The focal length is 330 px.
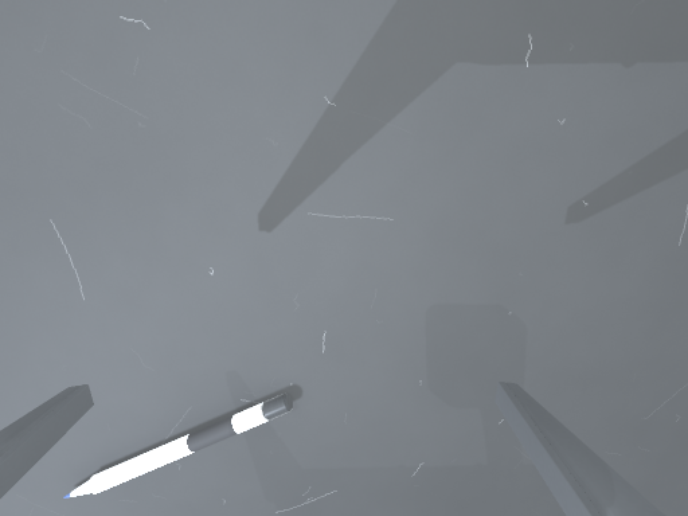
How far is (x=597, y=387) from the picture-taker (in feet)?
0.53

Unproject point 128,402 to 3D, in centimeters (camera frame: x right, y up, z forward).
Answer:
(-10.0, -6.7, 15.6)

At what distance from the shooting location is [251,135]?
4.89 inches

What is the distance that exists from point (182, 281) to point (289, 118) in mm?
79

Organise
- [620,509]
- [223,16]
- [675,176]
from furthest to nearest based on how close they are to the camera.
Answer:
1. [675,176]
2. [223,16]
3. [620,509]

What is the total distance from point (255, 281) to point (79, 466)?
0.441 ft

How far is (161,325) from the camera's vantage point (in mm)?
145

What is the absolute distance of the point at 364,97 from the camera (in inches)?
4.80

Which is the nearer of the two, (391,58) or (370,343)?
(391,58)

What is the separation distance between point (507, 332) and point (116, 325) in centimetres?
17.3

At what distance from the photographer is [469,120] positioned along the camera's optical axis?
0.13 meters

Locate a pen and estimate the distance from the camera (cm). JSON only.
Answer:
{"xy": [186, 445], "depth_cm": 15.4}

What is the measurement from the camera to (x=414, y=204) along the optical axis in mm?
134

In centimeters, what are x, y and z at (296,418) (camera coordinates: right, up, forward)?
(-2.3, -7.8, 16.2)

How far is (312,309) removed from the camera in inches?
5.73

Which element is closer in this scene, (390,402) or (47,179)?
(47,179)

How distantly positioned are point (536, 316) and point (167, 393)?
0.17 m

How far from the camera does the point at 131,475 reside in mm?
157
